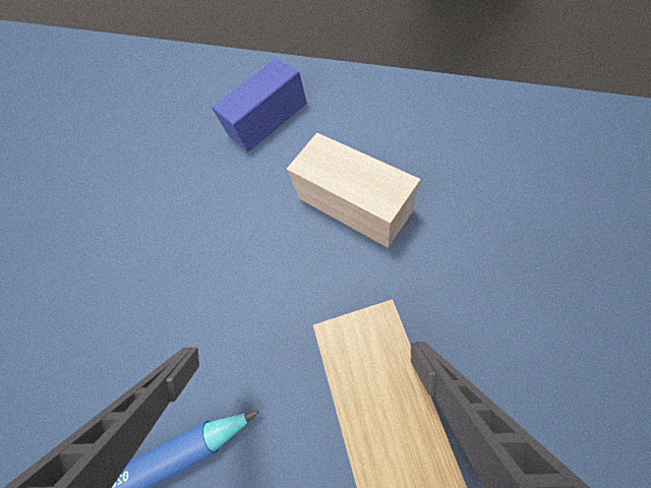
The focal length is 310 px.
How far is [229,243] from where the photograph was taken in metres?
0.206

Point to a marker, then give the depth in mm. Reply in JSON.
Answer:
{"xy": [181, 452], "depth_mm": 146}

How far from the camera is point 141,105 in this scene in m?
0.277

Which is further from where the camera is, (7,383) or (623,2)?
(623,2)

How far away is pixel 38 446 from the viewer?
0.563 feet

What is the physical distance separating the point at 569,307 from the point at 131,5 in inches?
96.87

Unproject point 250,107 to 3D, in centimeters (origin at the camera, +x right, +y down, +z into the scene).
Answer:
(-5.1, -9.4, 21.3)

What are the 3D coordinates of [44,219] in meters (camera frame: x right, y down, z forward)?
(-0.218, -0.020, 0.240)

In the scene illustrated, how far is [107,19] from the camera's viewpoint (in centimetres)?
174.8

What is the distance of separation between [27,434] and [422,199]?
10.55 inches

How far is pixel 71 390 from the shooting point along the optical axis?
0.182 m

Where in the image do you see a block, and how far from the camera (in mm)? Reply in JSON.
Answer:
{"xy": [383, 404], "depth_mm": 129}

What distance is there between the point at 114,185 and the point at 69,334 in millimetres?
114

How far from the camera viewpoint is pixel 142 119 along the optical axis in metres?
0.269

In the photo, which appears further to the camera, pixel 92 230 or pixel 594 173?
pixel 92 230

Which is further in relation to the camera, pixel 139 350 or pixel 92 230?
pixel 92 230

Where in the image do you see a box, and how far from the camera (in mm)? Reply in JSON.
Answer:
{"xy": [261, 104], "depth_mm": 216}

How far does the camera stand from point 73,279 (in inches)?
8.39

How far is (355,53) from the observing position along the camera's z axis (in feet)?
4.330

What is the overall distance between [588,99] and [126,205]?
33.2 cm
